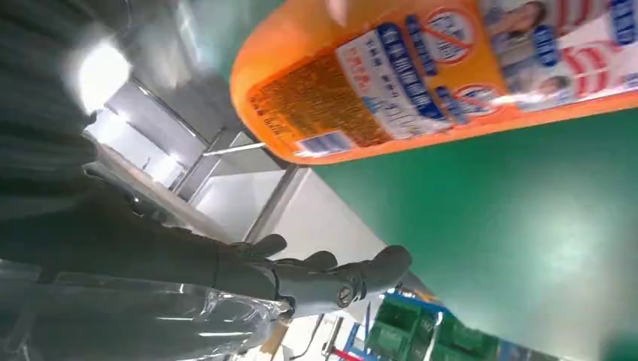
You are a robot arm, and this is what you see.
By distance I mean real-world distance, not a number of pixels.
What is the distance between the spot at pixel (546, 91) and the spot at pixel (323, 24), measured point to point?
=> 0.073 m
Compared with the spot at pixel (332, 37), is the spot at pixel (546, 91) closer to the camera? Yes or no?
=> yes
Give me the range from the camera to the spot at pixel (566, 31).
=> 0.079 m
